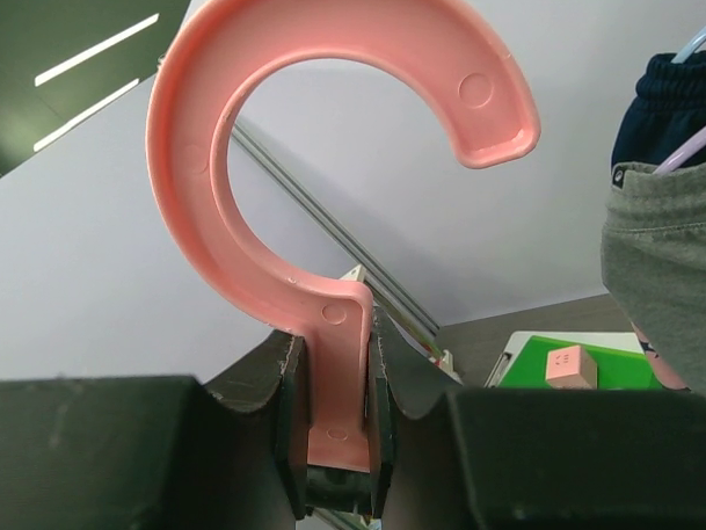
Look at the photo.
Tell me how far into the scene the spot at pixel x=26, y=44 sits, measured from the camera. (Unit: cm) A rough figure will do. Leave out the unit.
259
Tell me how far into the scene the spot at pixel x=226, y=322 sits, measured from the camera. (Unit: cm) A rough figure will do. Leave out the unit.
94
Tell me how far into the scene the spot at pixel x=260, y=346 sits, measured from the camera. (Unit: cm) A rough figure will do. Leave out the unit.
10
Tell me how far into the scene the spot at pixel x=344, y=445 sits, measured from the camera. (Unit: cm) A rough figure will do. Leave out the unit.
12
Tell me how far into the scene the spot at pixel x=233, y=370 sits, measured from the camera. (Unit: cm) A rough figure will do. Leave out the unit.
9
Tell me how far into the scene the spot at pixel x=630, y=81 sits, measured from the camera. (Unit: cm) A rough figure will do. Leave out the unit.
61
